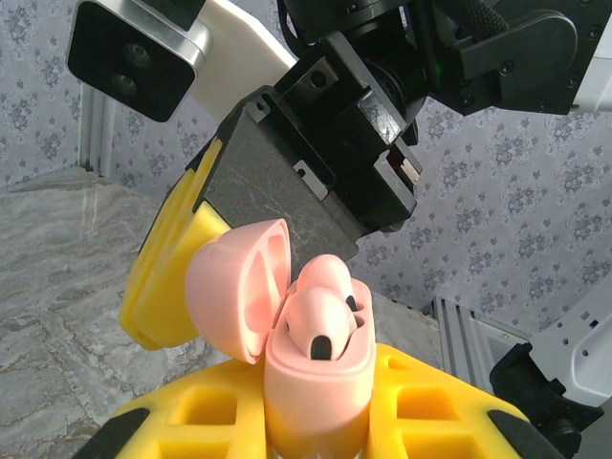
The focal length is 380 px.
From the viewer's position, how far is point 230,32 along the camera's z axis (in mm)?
141

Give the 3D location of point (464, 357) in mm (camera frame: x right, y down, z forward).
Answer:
(242, 200, 587)

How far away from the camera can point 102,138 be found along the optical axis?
28.95 inches

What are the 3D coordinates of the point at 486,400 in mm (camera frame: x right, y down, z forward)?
(31, 30, 65)

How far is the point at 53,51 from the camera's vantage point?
592 mm

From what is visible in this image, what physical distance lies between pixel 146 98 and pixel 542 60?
0.18 meters

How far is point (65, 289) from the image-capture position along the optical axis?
1.455ft

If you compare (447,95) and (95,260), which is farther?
(95,260)

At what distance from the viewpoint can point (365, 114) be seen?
0.12 metres

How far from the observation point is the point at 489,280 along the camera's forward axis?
2.254 ft

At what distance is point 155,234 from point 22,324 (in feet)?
1.20

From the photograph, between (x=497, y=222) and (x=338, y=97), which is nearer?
(x=338, y=97)

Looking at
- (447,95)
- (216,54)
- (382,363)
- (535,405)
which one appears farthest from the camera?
(535,405)

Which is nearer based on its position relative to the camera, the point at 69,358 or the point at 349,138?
the point at 349,138

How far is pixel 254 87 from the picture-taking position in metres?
0.15

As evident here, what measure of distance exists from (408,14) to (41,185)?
64.3 centimetres

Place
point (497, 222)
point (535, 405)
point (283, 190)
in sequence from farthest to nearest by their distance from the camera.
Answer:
1. point (497, 222)
2. point (535, 405)
3. point (283, 190)

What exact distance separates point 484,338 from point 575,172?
1.013ft

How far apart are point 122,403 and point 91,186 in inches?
17.11

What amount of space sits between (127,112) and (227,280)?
771 millimetres

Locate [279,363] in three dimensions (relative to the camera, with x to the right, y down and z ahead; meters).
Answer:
(-0.005, 0.022, 0.063)

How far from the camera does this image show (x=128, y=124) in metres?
0.72

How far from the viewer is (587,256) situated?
638 mm
